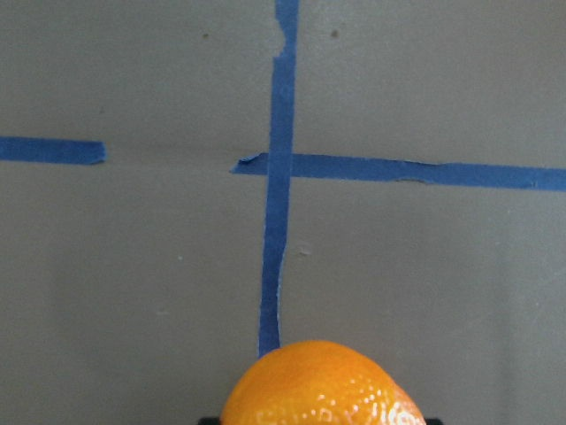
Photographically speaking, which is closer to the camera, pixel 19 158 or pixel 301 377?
pixel 301 377

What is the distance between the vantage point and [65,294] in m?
0.167

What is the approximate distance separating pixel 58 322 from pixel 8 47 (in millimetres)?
114

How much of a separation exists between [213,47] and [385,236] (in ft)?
0.355

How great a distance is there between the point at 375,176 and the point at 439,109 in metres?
0.041

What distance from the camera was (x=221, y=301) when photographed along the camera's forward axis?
0.560 ft

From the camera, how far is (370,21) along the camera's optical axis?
0.579 ft

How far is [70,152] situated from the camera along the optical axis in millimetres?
167

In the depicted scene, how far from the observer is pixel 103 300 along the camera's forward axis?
6.60 inches

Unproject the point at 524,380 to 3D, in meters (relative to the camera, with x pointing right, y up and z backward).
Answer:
(0.106, -0.074, -0.179)

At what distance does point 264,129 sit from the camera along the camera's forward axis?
17.3 cm

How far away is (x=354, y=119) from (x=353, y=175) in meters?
0.024

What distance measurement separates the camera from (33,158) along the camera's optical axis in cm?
16.6

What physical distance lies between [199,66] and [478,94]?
0.121 metres

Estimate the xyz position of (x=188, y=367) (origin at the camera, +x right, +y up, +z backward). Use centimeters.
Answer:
(-3.9, -6.5, -17.0)

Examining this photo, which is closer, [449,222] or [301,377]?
[301,377]

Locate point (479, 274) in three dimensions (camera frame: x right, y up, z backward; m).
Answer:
(0.085, -0.028, -0.178)

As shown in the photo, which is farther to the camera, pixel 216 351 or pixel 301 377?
pixel 216 351

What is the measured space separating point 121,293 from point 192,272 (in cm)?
3.0

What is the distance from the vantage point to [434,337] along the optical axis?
0.579 feet

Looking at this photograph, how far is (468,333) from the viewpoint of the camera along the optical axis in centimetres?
17.8
